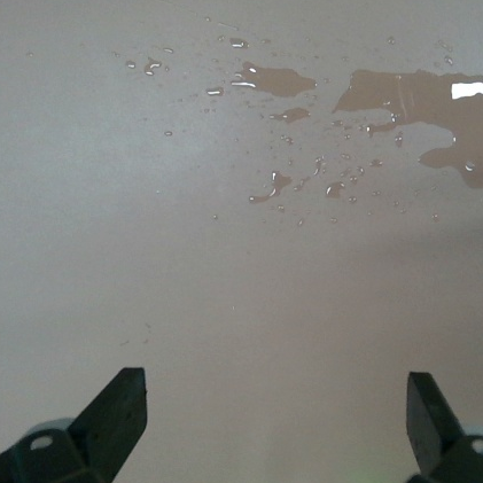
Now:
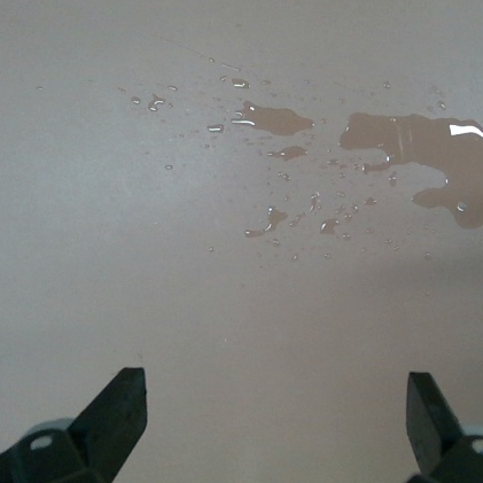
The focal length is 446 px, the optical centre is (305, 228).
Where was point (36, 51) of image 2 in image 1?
[23, 14]
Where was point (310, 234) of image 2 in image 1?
[315, 198]
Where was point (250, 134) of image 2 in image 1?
[251, 97]
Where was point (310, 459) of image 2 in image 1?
[321, 422]
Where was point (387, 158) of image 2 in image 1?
[392, 118]
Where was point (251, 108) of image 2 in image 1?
[251, 69]
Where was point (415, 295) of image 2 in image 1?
[424, 257]
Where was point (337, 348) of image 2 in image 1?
[346, 312]
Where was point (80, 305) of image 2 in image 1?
[85, 277]
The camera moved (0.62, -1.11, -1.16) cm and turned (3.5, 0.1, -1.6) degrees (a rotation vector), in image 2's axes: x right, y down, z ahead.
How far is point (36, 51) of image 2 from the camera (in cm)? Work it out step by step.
In image 1: (23, 14)
Lens distortion: small
Corrected for the turn = (23, 14) rotated by (-3.5, -0.1, 1.6) degrees = (35, 39)
Disparity in y = 39 − 51 = -12 px
Pixels from centre = 39 − 228 = -189 px
Depth = (focal length × move down − pixels from centre × move ahead) / disparity = (446 × (-1.11) − (-189) × (-1.16)) / (-12) = (-495.06 − 219.24) / (-12) = -714.3 / (-12) = 59.5 cm
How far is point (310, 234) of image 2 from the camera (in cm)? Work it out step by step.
In image 1: (315, 198)
Lens distortion: small
Corrected for the turn = (315, 198) rotated by (-3.5, -0.1, 1.6) degrees = (315, 226)
Disparity in y = 226 − 234 = -8 px, too small to triangulate
Depth by eye ≈ 62.8 cm
